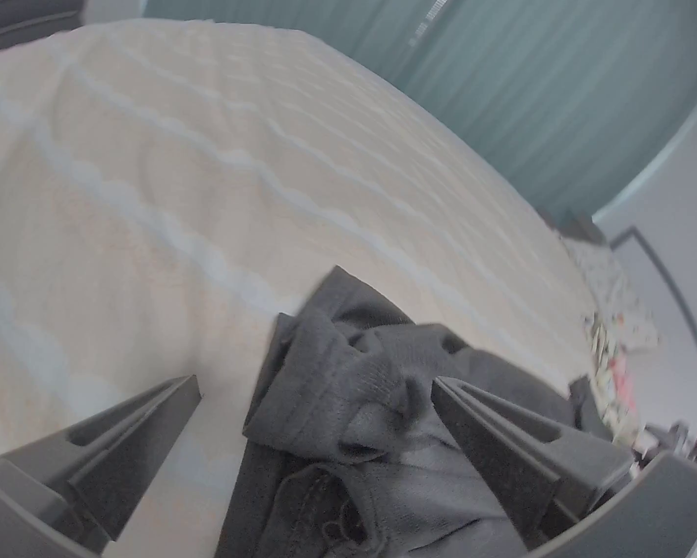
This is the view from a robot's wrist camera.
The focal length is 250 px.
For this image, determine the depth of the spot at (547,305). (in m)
0.397 metres
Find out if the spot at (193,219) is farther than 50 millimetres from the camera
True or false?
true
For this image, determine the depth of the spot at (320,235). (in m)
0.158 metres
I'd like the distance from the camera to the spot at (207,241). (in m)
0.111 metres
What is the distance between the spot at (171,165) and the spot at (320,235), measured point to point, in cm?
10.4 centimetres
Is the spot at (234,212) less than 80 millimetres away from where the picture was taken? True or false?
false
